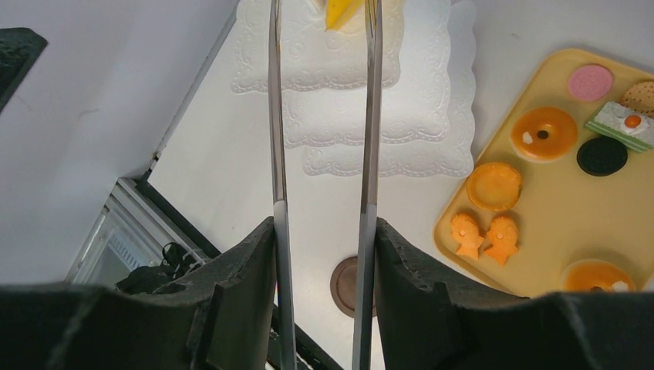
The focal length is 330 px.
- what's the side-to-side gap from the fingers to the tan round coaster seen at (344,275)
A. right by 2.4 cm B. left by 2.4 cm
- A
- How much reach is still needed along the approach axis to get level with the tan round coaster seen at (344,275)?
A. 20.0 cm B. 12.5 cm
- B
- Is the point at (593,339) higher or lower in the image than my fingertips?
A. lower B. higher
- A
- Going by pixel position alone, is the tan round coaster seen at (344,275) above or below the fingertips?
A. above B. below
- B
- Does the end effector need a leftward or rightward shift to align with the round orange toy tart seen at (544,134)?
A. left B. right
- B
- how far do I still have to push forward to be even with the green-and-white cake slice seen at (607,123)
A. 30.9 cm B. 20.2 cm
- B
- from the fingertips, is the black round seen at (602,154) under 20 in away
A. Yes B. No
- A
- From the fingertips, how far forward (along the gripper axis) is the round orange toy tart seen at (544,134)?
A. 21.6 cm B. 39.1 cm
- A
